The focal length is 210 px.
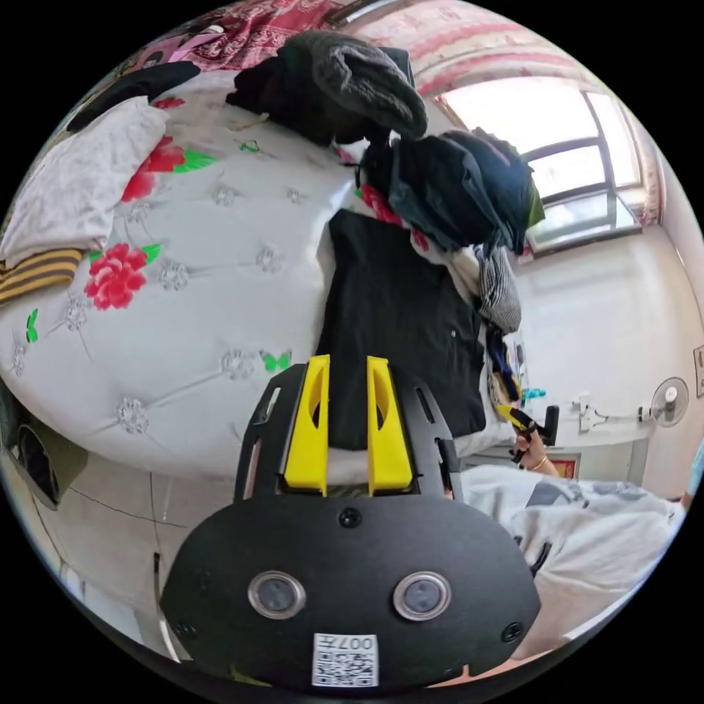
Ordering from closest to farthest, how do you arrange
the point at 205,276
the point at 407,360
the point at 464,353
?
1. the point at 205,276
2. the point at 407,360
3. the point at 464,353

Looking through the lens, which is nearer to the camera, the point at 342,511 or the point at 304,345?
the point at 342,511

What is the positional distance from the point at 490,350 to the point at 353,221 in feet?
3.113

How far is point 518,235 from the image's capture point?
1.788 feet

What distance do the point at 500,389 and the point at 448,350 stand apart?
57.3 cm

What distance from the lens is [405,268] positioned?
1.779 feet

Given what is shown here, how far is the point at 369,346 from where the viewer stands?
0.417m

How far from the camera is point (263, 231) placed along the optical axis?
303 mm

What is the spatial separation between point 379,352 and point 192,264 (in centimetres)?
37.6

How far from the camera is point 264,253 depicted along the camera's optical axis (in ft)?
0.986

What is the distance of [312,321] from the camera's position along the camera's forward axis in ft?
1.131

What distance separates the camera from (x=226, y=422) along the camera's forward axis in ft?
0.753

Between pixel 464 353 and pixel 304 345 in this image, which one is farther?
pixel 464 353

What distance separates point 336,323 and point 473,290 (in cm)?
88.3

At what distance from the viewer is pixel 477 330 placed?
0.757 metres

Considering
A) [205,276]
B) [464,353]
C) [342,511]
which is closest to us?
[342,511]

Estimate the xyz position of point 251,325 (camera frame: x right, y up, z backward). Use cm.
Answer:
(-14.8, 4.9, -27.5)

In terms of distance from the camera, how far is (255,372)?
10.52 inches

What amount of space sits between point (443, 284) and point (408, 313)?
0.906 ft

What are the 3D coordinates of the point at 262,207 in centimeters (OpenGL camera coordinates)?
(-17.3, 28.4, -30.2)

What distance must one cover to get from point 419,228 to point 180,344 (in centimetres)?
82.9

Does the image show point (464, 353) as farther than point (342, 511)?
Yes

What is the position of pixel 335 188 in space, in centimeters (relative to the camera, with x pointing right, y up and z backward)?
(-5.0, 45.3, -43.7)
